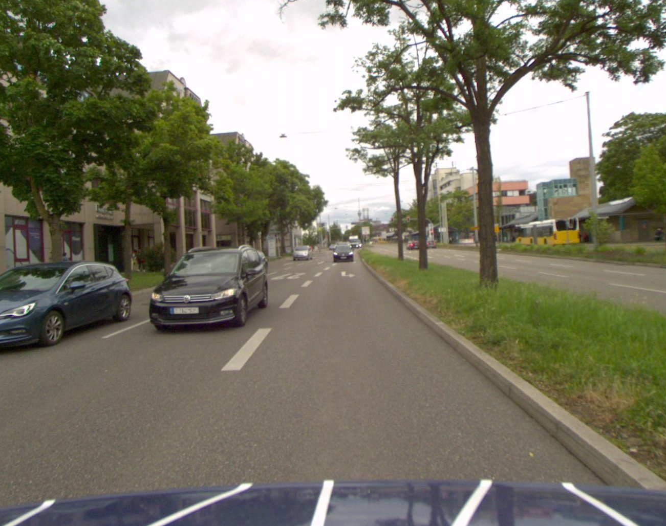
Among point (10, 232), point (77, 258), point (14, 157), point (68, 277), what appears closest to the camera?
point (68, 277)

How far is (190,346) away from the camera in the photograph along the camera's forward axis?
8321mm

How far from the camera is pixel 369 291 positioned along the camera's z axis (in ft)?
51.9

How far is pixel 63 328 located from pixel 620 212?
52.3m

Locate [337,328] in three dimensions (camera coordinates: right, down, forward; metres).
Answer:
(0.08, 1.30, 9.39)

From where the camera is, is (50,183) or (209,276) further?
(50,183)

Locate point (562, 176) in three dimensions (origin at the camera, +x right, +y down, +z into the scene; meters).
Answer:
(32.09, -12.14, 65.21)

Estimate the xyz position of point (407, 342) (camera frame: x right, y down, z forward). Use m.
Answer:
(1.26, 1.33, 7.93)

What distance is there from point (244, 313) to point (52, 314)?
335 cm

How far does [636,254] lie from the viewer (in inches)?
1035

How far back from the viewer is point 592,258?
2887cm

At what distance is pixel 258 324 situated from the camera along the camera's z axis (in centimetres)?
1033

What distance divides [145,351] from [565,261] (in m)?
28.2

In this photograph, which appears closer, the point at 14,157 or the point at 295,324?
the point at 295,324

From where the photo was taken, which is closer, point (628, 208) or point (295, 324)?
point (295, 324)

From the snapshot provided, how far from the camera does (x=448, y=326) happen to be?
8.42m

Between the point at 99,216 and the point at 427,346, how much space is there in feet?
96.5

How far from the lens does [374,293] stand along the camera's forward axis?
15.2 metres

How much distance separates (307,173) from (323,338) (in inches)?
2568

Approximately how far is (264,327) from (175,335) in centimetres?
180

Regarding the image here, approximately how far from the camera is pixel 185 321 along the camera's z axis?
864cm

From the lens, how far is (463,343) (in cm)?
699

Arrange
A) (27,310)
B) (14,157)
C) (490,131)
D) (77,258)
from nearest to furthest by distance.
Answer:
(27,310) < (490,131) < (14,157) < (77,258)
